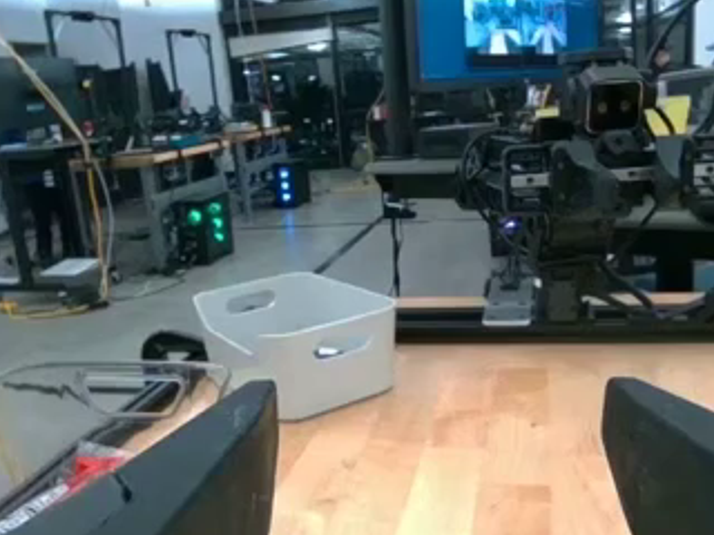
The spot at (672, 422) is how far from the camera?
Around 0.09 meters.
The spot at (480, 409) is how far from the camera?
Around 0.61 meters.
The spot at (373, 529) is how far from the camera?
Around 0.45 meters.
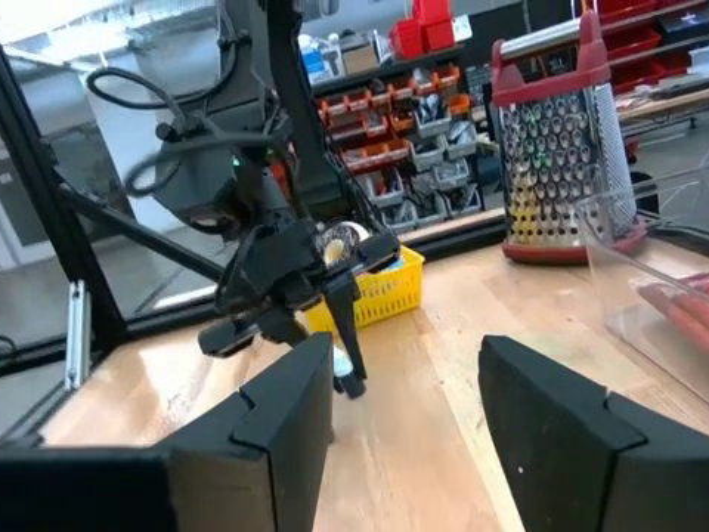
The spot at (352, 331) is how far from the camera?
Around 0.39 meters.
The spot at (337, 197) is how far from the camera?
Around 0.64 meters.
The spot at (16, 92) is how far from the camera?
Around 0.60 meters.
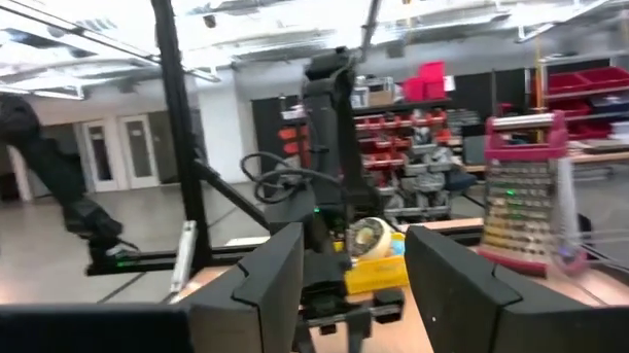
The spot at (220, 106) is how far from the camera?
Around 5.08 meters.
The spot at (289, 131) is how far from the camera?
Around 2.74 meters.
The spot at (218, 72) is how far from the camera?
Around 5.00 meters.
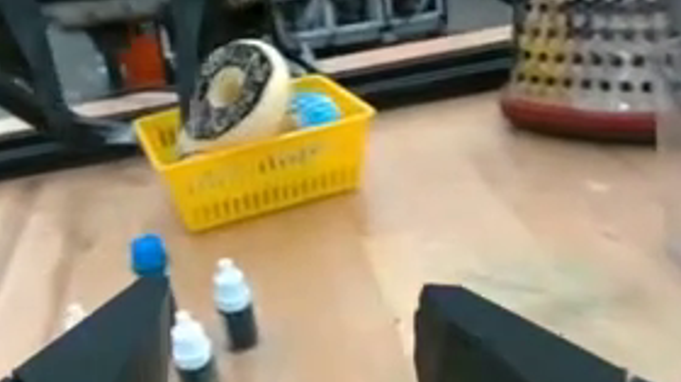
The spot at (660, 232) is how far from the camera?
Around 0.47 meters.
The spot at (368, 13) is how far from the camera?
Around 2.30 meters.
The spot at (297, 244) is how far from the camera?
Around 0.50 meters.
